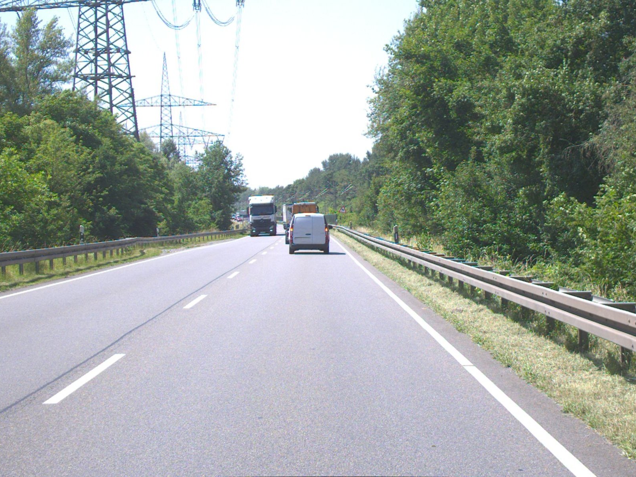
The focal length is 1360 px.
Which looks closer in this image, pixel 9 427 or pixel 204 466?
pixel 204 466

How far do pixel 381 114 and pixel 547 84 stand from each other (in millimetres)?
35092

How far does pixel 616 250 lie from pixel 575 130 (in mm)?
6617

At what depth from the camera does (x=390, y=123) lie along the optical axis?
224 ft

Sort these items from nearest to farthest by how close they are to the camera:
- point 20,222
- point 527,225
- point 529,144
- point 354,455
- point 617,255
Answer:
1. point 354,455
2. point 617,255
3. point 529,144
4. point 527,225
5. point 20,222

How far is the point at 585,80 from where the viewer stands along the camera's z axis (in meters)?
35.7

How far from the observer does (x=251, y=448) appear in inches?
355

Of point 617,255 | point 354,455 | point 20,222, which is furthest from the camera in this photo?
point 20,222

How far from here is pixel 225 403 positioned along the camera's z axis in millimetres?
11142

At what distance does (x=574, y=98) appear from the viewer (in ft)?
118

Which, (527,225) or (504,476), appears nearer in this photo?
(504,476)

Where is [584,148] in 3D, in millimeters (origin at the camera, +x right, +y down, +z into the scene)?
(7156, -2403, 36445)

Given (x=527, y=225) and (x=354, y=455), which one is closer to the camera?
(x=354, y=455)

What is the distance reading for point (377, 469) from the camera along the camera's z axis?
8.23m

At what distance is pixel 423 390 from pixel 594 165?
80.3 feet

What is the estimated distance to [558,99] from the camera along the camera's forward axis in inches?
1430

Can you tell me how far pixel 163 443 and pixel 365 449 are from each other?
1385 millimetres

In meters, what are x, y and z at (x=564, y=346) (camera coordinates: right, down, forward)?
(2.68, 1.17, 14.79)

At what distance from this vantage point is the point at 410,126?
6364 cm

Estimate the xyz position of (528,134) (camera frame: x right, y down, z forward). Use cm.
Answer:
(559, -274, 3610)

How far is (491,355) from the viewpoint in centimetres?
1501

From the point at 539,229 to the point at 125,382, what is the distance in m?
31.1

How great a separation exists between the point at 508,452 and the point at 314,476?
5.04 feet
